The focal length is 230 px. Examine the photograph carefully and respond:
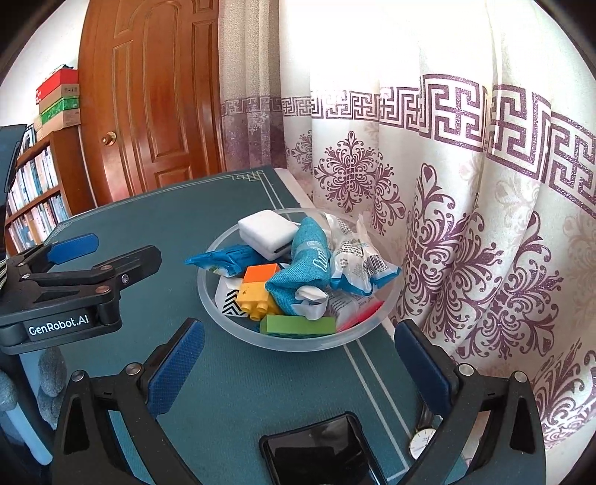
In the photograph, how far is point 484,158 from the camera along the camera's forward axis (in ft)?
0.35

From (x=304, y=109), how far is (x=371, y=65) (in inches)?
9.04

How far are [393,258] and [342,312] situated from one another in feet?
0.33

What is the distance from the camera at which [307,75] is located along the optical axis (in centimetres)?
40.9

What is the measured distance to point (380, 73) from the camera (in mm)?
201

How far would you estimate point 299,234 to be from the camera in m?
0.23

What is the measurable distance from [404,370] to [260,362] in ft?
0.43

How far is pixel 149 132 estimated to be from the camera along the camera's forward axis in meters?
0.80

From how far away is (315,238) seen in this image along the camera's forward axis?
8.44 inches

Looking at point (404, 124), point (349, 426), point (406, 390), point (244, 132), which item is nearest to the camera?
point (349, 426)

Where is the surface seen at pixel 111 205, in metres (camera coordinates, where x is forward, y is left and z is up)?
(0.497, 0.552, 0.139)

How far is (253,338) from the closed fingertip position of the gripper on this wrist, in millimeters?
65

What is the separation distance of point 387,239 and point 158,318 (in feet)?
0.99

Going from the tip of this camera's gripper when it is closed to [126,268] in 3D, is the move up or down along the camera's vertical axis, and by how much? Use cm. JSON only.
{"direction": "up", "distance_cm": 2.8}

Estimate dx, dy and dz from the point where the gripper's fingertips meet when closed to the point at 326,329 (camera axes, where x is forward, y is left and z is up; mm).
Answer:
(53, -22, -27)

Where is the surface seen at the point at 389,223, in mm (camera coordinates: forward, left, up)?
(273, -115, 37)

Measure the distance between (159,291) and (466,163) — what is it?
34.4 cm

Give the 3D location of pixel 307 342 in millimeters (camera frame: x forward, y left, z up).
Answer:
(166, -6, -69)

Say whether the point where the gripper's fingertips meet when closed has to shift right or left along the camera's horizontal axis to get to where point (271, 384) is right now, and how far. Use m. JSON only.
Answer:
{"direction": "left", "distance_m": 0.025}

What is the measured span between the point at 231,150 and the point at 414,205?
600 millimetres

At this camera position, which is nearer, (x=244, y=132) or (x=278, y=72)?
(x=278, y=72)

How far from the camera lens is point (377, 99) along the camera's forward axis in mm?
293

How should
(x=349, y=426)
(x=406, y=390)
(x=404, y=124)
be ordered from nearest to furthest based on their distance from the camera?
1. (x=349, y=426)
2. (x=406, y=390)
3. (x=404, y=124)

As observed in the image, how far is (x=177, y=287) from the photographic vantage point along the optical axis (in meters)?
0.26

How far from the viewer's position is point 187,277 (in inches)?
10.90

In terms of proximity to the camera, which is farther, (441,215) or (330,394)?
(330,394)

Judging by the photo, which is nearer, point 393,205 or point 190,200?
point 393,205
